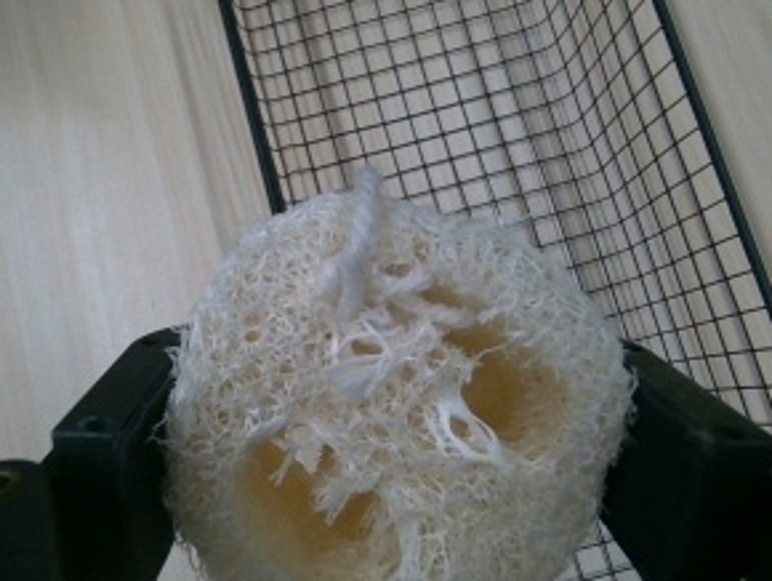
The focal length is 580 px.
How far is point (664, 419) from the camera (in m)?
0.068
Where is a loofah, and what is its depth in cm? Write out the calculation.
Position in the image: (400, 406)
Edge pixels: (178, 351), (597, 508)
Size in the image = sqrt((597 - 178)^2 + (508 - 351)^2) = 447 px
Real size: about 5.1 cm
Distance = focal length * real size / size in the image = 580 * 5.1 / 447 = 6.6 cm
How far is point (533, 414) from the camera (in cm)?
6.5
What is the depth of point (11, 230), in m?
0.276
